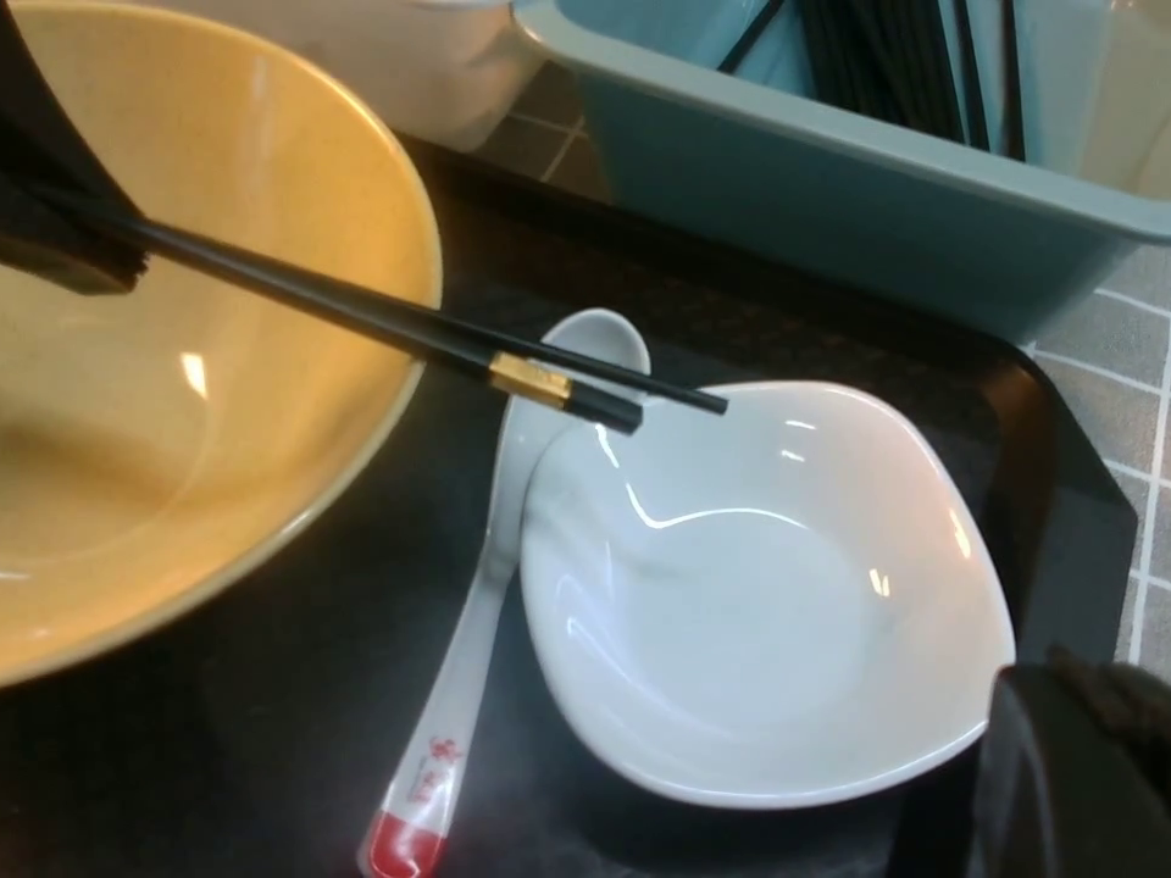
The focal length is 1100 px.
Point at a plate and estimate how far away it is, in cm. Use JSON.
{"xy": [765, 598], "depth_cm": 32.1}
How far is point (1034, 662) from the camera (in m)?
0.30
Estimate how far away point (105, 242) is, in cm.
26.1
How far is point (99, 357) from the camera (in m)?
0.35
